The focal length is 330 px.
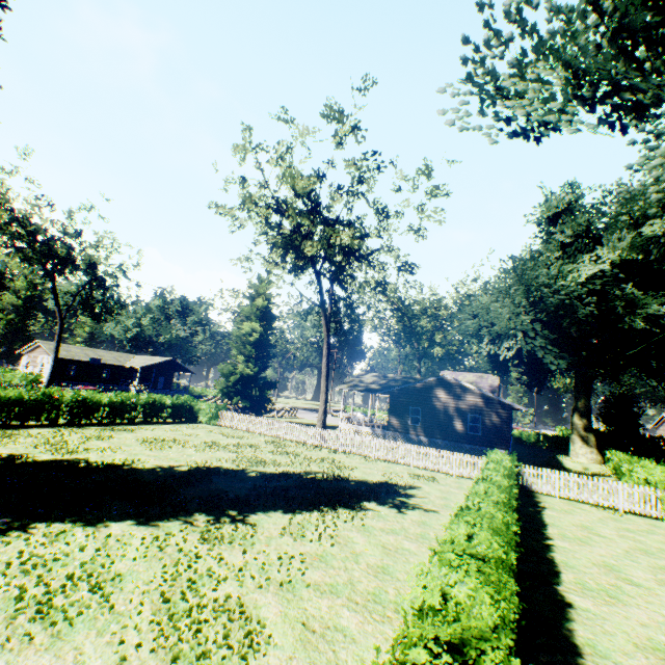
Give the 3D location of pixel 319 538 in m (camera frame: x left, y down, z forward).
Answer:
(0.35, 5.64, 9.09)

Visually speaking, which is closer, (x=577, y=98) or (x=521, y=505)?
(x=577, y=98)

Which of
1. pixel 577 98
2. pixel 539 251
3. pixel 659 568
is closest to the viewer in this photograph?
pixel 577 98

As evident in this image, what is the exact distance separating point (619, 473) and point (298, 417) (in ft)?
114

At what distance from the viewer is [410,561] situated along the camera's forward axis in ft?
28.0

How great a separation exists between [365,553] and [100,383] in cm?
5934

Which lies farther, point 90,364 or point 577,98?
point 90,364

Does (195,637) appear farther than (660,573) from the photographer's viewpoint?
No

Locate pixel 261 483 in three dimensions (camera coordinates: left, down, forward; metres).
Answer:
(2.93, 6.23, 13.70)

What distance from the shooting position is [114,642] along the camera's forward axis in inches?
195

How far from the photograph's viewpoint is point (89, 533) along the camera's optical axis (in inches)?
311

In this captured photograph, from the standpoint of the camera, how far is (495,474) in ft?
40.0

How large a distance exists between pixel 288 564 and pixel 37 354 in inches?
2437

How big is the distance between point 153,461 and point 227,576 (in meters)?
10.2

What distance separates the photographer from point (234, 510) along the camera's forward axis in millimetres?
10508

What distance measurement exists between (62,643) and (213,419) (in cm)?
2495

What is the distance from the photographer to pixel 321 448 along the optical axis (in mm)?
23703

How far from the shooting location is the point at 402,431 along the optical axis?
30.5m

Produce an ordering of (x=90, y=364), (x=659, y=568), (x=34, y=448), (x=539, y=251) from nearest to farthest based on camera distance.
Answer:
(x=659, y=568) < (x=34, y=448) < (x=539, y=251) < (x=90, y=364)

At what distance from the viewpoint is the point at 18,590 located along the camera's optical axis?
5.80 metres

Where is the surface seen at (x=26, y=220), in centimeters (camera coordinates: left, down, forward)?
(3049, -1113, 3312)

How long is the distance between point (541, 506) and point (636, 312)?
1657cm

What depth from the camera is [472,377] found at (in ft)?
224
